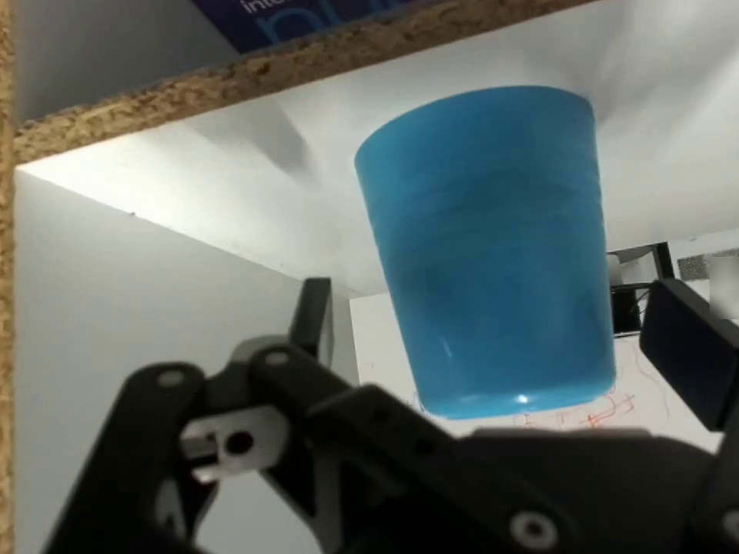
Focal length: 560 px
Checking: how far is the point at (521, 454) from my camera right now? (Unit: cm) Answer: approximately 8.9 cm
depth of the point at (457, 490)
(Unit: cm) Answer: approximately 7.3 cm
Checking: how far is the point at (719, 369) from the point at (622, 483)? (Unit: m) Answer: approximately 0.058 m
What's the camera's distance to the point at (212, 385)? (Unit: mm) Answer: approximately 109 mm
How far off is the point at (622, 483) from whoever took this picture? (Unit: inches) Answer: approximately 3.3 in
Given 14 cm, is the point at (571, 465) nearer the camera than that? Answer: yep
